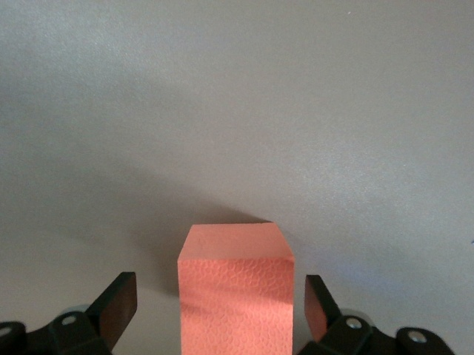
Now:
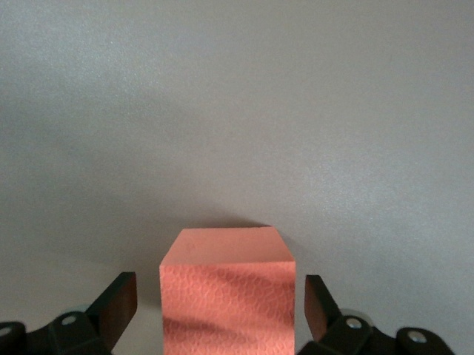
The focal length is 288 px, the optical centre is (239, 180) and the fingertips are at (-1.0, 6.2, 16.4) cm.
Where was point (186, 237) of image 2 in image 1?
[196, 232]
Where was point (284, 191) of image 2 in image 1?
[284, 191]
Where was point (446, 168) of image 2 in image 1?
[432, 170]
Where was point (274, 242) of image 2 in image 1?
[275, 238]
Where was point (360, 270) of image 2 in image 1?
[352, 261]
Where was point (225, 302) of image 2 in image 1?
[234, 291]
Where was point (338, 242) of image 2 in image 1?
[332, 236]
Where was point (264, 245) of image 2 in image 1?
[267, 240]
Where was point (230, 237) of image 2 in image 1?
[236, 233]
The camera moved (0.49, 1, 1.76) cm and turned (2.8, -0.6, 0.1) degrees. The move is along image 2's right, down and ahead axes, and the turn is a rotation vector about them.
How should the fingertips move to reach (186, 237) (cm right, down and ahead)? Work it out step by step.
Same point in image 1: (196, 232)
Lens distortion: small
Corrected for the turn = (196, 232) rotated by (-2.8, 0.6, -0.1) degrees = (199, 247)
Disparity in x = 199 - 186 = 13 px
Pixels from centre = 199 - 239 = -40 px
Depth = (focal length · move right - pixels from centre · move ahead) / disparity = (288 · 0.49 - (-40) · 1.76) / 13 = (141.12 - (-70.4)) / 13 = 211.52 / 13 = 16.3 cm
Right of the camera = (x - centre x) · depth / focal length = (186 - 239) · 16.3 / 288 = -3.0 cm
Down from the camera = (y - centre y) · depth / focal length = (237 - 180) · 16.3 / 288 = 3.2 cm
Offset = (right, down, depth) - fingertips = (-3.0, 3.2, 16.3) - (-1.0, 6.2, 16.4) = (-2.0, -3.0, -0.1) cm
Is that point where the fingertips would close? no
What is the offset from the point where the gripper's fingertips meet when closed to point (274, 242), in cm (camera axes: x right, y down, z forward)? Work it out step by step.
Same point in image 1: (275, 238)
Lens distortion: small
Corrected for the turn = (275, 238) rotated by (-2.8, 0.6, -0.1) degrees = (279, 253)
Disparity in y = 253 - 242 = 11 px
Pixels from centre = 253 - 180 = 73 px
Depth = (focal length · move down - pixels from centre · move ahead) / disparity = (288 · 1 - 73 · 1.76) / 11 = (288 - 128.48) / 11 = 159.52 / 11 = 14.5 cm
Right of the camera = (x - centre x) · depth / focal length = (274 - 239) · 14.5 / 288 = 1.8 cm
Down from the camera = (y - centre y) · depth / focal length = (242 - 180) · 14.5 / 288 = 3.1 cm
Offset = (right, down, depth) - fingertips = (1.8, 3.1, 14.5) - (-1.0, 6.2, 16.4) = (2.8, -3.1, -1.9) cm
Is that point where the fingertips would close? no
